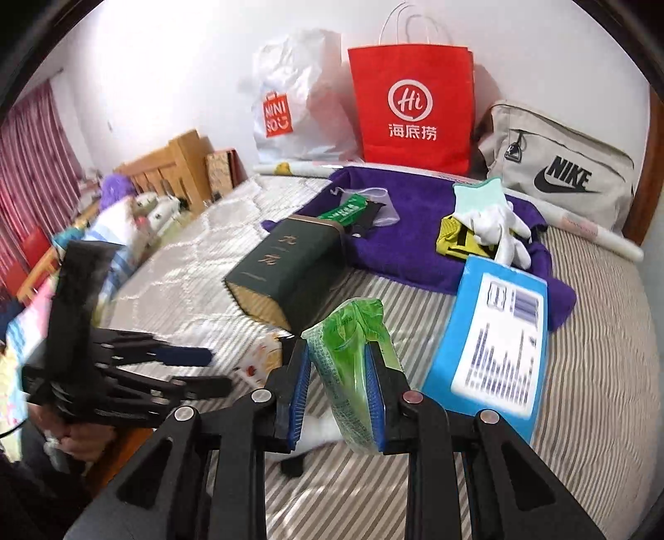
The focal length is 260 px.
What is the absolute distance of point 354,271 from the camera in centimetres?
31.0

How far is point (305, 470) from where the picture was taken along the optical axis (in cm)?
16.5

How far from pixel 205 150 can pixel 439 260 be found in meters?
1.01

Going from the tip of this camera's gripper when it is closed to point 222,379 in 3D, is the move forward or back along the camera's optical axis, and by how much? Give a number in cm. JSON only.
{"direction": "forward", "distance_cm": 4.1}

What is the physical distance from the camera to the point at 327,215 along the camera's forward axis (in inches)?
14.50

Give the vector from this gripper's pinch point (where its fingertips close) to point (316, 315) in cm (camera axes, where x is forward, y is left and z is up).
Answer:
(14.3, 2.3, 0.1)

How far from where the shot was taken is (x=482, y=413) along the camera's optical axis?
0.06 metres

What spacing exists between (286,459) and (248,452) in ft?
0.52

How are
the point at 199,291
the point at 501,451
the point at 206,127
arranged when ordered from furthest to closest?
the point at 206,127 > the point at 199,291 > the point at 501,451

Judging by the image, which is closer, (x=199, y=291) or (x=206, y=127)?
(x=199, y=291)

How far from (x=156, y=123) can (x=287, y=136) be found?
3.340ft

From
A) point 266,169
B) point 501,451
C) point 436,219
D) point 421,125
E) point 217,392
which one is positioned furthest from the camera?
point 266,169

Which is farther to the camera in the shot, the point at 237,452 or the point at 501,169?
the point at 501,169

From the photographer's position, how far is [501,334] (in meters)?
0.16

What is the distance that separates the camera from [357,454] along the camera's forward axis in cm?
17.1

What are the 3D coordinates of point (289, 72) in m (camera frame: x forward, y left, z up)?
(0.386, 0.097, 0.430)

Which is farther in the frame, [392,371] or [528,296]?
[528,296]

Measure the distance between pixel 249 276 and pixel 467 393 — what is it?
0.21m

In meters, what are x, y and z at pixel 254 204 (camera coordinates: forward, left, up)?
(0.480, 0.167, 0.157)

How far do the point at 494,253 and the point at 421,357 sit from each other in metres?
0.16

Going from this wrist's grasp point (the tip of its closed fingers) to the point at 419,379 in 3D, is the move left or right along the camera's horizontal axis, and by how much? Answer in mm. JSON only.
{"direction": "right", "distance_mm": 71}

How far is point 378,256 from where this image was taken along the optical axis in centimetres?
27.8

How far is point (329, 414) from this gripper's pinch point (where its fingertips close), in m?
0.10

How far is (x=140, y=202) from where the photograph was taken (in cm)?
101.1

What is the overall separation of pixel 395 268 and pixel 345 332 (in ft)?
0.53

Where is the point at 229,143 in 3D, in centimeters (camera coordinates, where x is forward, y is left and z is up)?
(79.1, 40.2, 52.1)

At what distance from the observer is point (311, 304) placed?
261 mm
